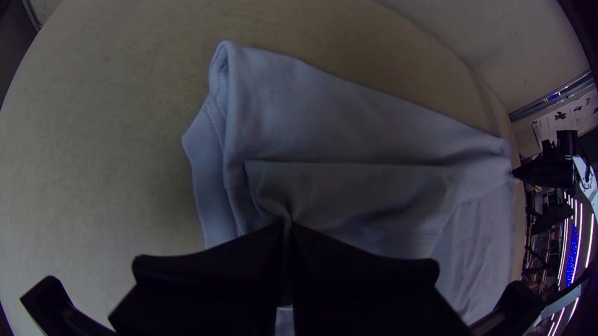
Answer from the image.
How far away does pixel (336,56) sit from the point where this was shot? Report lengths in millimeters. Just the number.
174
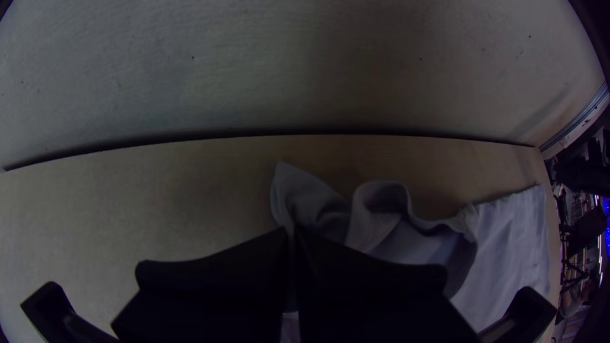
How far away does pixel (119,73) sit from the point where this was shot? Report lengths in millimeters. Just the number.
85
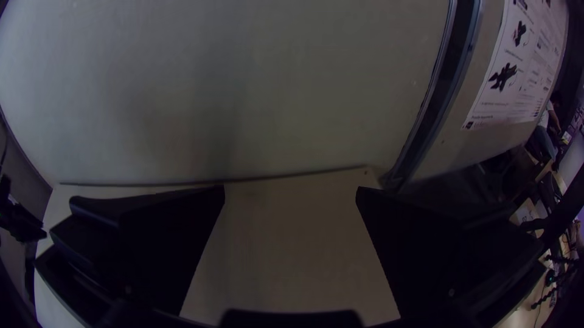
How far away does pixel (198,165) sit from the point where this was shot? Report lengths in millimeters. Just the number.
465
